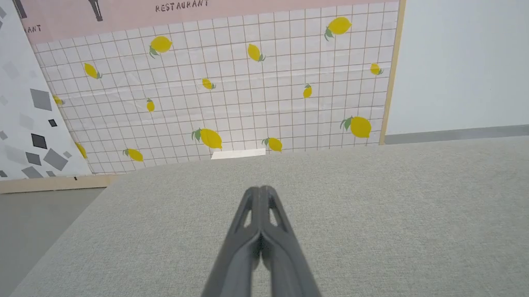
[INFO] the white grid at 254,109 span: 49.0 inches.
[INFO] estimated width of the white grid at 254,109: 18.2 inches.
